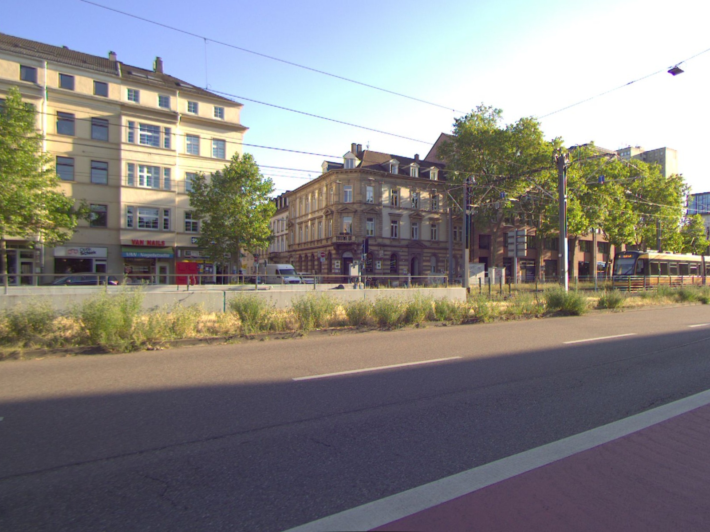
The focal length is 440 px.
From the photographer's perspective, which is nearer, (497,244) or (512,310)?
(512,310)

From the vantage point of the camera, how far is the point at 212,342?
8.10 m

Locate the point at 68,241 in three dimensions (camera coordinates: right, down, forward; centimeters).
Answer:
(-2249, -181, 3548)

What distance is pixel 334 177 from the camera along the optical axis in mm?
51976

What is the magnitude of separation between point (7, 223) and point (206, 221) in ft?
41.4

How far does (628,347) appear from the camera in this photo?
817 centimetres

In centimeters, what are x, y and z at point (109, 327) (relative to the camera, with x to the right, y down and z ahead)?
(-413, 99, 755)

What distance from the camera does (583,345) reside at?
833 centimetres

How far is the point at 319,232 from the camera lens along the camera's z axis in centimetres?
5669

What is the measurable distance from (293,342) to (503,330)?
4.93 metres

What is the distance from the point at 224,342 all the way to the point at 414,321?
466cm

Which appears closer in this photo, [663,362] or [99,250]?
[663,362]

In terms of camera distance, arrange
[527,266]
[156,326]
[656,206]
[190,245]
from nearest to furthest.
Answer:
[156,326] < [190,245] < [656,206] < [527,266]

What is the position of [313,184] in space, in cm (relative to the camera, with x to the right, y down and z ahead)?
(-552, -1045, 5847)

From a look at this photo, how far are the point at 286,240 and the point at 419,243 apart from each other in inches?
937

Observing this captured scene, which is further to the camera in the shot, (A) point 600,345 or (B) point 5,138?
(B) point 5,138

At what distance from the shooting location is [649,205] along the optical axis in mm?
58747

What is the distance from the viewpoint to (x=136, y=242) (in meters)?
37.9

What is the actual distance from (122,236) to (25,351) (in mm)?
33280

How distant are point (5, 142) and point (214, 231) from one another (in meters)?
12.9

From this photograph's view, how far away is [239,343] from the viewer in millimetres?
8065

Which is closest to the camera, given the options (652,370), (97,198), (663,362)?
(652,370)

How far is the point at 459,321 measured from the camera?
11.4 metres
